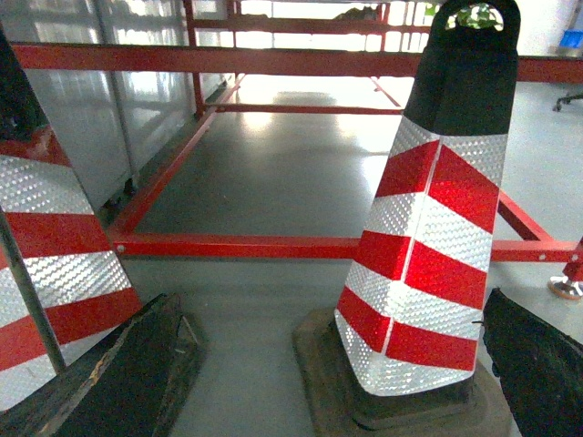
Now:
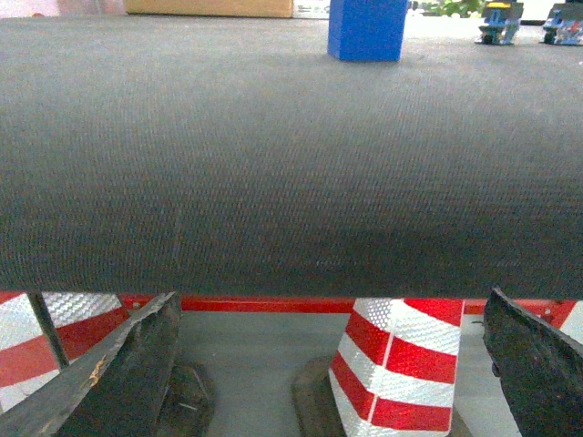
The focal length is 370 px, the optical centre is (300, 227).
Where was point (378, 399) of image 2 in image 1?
[394, 323]
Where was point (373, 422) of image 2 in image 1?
[387, 354]
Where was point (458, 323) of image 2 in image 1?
[490, 230]
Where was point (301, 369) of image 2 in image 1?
[303, 317]
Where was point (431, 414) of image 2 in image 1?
[454, 347]
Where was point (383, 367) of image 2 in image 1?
[401, 282]
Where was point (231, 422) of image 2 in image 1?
[224, 370]
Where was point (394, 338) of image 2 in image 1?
[416, 242]
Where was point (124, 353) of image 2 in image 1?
on the gripper
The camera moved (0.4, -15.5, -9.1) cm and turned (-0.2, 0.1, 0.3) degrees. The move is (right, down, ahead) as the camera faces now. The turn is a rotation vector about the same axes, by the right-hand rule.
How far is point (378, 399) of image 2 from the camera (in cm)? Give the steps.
In image 1: (394, 323)
Lens distortion: small
With the camera's turn undone = (394, 323) rotated by (0.2, -0.1, -0.3) degrees = (394, 321)
Disparity in y = 321 − 399 = -78 px
Pixels from centre = 321 − 227 = 94 px
Depth = (focal length × move down − pixels from centre × move ahead) / disparity = (370 × (-15.5) − 94 × (-9.1)) / (-78) = (-5735 − (-855.4)) / (-78) = -4879.6 / (-78) = 62.6 cm
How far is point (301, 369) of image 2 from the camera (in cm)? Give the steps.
In image 1: (303, 317)
Lens distortion: small
With the camera's turn undone = (303, 317) rotated by (0.2, -0.1, -0.3) degrees = (303, 316)
Disparity in y = 316 − 369 = -53 px
Pixels from centre = 316 − 227 = 89 px
Depth = (focal length × move down − pixels from centre × move ahead) / disparity = (370 × (-15.5) − 89 × (-9.1)) / (-53) = (-5735 − (-809.9)) / (-53) = -4925.1 / (-53) = 92.9 cm
